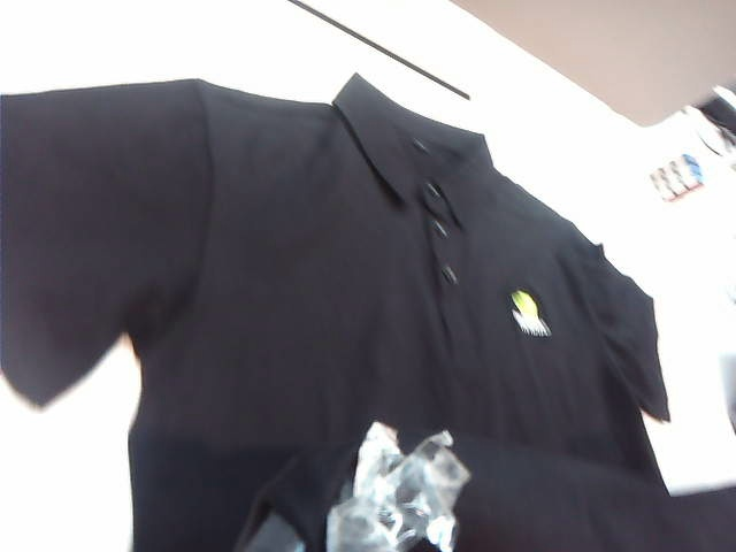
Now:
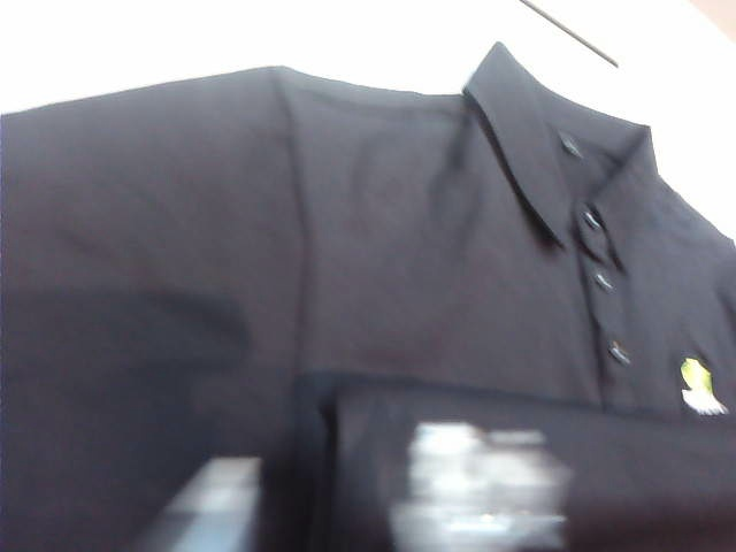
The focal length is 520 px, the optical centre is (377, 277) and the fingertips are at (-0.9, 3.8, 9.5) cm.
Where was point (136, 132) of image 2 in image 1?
[99, 114]
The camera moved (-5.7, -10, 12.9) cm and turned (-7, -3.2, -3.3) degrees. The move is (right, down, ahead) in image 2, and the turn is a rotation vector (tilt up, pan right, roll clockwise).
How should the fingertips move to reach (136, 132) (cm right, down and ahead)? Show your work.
Match in image 1: (99, 114)
Lens distortion: small
With the camera's turn undone = (99, 114) rotated by (7, 3.2, 3.3) degrees = (135, 31)
Parallax in y = 31 - 132 = -101 px
Pixels from centre = 31 - 277 = -246 px
Depth = (focal length * move down - pixels from centre * move ahead) / parallax = (520 * (-10) - (-246) * 12.9) / (-101) = (-5200 - (-3173.4)) / (-101) = -2026.6 / (-101) = 20.1 cm
Right of the camera ~ -9.2 cm
Down from the camera ~ -5.5 cm
From the fingertips = (right, down, depth) - fingertips = (-9.2, -5.5, 20.1) - (-0.9, 3.8, 9.5) = (-8.3, -9.3, 10.6) cm
Between the fingers? no
